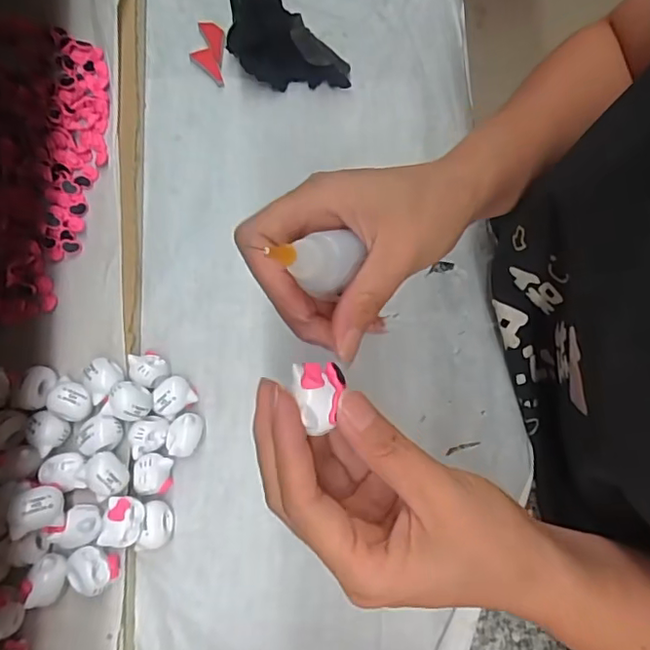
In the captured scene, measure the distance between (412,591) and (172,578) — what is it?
19.2 cm

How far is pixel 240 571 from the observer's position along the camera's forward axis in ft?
1.096

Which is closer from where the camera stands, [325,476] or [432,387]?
[325,476]

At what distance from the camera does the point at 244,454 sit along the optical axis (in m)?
0.346

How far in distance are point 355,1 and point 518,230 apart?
0.829 ft

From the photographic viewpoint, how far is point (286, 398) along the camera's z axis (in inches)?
7.86

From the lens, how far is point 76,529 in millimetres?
311

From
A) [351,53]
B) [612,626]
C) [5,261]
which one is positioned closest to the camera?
[612,626]

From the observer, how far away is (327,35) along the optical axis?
40.8cm

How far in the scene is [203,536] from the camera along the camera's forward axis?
13.44 inches

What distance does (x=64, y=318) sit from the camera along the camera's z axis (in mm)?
358

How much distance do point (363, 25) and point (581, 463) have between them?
34.4 cm

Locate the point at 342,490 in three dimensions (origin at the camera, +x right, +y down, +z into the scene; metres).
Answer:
(0.008, 0.067, 0.230)

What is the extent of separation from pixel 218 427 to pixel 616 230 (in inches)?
9.86

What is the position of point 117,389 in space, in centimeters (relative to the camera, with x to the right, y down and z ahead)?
(-11.7, 3.6, 32.4)

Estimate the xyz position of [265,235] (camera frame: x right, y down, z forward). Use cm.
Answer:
(-2.3, -3.5, 21.4)

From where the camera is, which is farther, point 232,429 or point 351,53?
point 351,53

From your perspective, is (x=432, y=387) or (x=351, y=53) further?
(x=351, y=53)

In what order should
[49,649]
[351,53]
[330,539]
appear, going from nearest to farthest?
[330,539] → [49,649] → [351,53]

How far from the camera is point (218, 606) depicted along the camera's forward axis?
0.328 m

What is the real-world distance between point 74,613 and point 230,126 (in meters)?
0.318

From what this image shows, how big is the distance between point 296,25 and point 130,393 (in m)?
0.280

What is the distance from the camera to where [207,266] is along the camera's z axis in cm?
37.1
